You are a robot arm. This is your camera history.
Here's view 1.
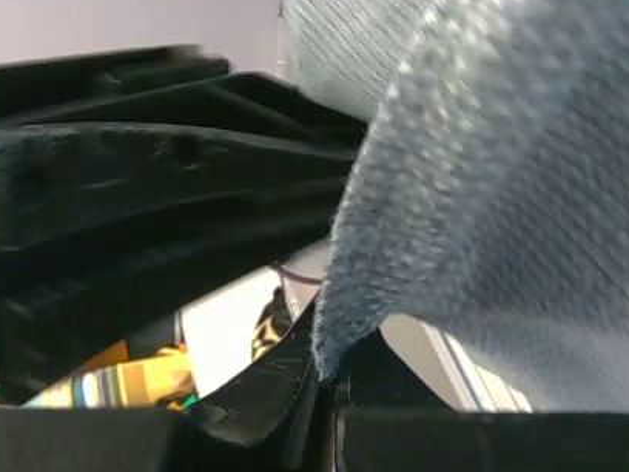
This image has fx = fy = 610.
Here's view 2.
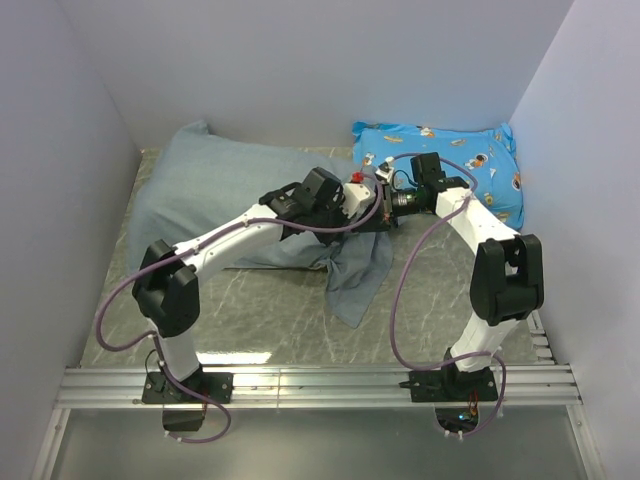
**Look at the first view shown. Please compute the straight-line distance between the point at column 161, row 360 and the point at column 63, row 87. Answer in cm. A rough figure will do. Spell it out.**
Two hundred sixty-nine centimetres.

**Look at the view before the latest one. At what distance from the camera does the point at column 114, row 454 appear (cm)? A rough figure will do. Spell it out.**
Three centimetres.

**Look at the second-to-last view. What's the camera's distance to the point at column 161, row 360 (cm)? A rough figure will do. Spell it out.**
Two hundred seventy-two centimetres.

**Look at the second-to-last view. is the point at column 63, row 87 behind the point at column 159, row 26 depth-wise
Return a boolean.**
False

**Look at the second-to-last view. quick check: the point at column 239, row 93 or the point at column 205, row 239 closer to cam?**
The point at column 205, row 239.

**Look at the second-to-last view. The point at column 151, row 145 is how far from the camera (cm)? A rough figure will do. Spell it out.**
Thirteen centimetres.

